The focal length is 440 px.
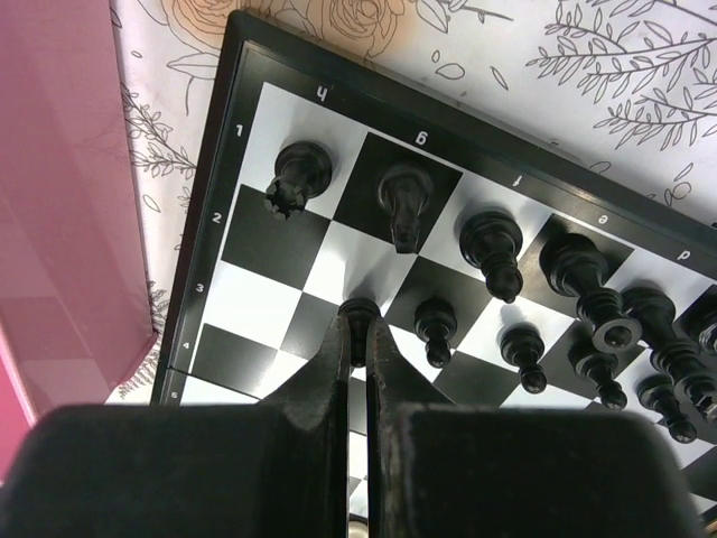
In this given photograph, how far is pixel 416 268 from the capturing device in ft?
0.500

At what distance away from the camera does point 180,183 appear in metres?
0.161

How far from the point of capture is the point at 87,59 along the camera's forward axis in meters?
0.123

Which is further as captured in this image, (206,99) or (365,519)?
(365,519)

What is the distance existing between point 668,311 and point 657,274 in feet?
0.042

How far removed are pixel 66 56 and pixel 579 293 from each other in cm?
15.8

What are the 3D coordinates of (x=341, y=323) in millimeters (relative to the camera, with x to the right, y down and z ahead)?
(-7, 16, 138)

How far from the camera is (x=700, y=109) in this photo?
0.134 meters

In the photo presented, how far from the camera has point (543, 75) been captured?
0.435ft

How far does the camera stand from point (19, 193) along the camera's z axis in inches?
4.18

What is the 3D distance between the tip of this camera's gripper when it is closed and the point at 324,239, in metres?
0.033

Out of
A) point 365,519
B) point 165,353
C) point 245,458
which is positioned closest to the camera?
point 245,458

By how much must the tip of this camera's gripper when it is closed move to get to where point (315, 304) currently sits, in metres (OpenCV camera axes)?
(-0.016, -0.008, 0.015)

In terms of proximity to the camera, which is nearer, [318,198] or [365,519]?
[318,198]

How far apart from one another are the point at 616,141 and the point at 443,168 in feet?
0.195

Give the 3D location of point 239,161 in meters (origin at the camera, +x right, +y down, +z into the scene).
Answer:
(-0.039, -0.035, 0.138)

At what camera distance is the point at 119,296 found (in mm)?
163

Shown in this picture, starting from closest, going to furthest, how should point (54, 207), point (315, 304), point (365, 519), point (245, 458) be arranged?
point (245, 458) → point (54, 207) → point (315, 304) → point (365, 519)

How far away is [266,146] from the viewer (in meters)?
0.134

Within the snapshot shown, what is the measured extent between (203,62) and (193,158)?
0.033 meters

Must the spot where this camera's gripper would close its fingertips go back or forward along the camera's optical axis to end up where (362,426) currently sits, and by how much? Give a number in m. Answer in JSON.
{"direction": "back", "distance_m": 0.032}

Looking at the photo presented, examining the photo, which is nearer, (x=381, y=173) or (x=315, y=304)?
(x=381, y=173)

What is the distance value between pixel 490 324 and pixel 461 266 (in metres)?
0.028

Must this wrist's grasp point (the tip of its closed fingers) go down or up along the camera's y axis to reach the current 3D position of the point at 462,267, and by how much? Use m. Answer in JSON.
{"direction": "up", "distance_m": 0.022}

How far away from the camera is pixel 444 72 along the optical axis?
0.134m

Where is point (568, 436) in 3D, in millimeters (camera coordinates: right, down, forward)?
(15, 12, 32)

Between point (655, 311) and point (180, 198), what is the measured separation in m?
0.171
